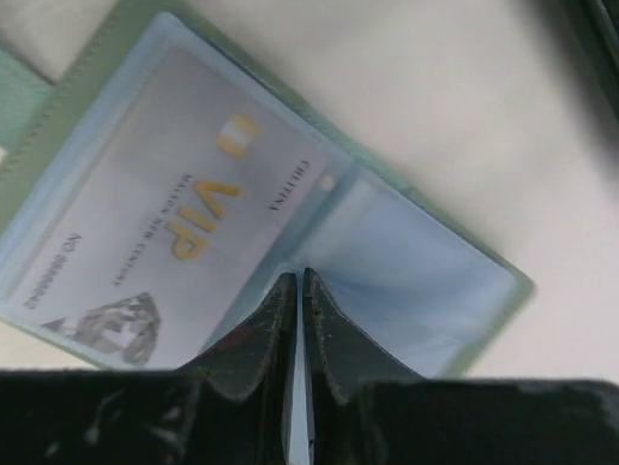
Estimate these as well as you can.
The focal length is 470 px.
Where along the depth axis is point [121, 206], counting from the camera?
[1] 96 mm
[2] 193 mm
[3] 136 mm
3
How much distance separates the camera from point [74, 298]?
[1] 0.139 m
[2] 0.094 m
1
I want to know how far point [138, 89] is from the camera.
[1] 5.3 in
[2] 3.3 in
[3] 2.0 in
1
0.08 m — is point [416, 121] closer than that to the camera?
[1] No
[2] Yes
1
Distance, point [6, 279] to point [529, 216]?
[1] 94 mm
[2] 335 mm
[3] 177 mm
3
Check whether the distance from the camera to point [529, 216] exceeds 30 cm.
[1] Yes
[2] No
2
